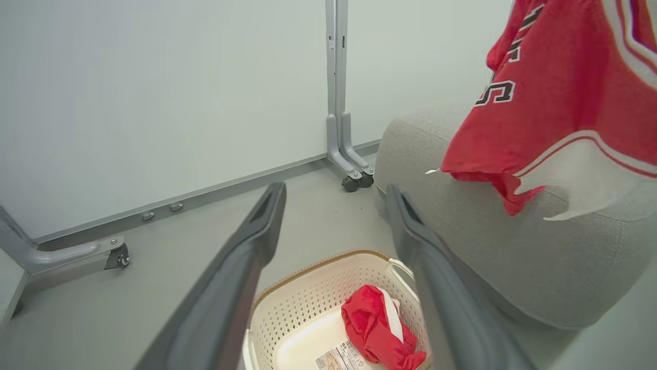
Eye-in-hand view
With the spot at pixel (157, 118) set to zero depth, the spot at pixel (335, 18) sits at twelve centimetres.
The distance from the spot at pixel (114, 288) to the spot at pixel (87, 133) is forty centimetres.
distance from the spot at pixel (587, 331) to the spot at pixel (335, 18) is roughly one hundred three centimetres
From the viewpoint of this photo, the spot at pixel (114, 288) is sixty-one centimetres away.
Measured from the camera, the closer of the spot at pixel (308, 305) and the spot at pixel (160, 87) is the spot at pixel (308, 305).
